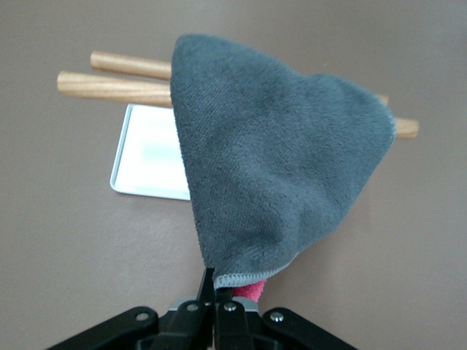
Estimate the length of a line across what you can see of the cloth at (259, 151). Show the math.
Actual span: about 12.1 cm
Edges: (184, 166), (394, 125)
Span in pixels = sqrt((394 - 184)^2 + (166 - 125)^2) = 214 px
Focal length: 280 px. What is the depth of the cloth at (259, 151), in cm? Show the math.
Depth = focal length * actual span / span in pixels = 280 * 12.1 / 214 = 15.8 cm
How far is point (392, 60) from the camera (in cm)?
38.2
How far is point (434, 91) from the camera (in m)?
0.375
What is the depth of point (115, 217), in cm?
27.4
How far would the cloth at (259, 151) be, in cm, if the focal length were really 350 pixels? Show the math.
Depth = focal length * actual span / span in pixels = 350 * 12.1 / 214 = 19.8 cm
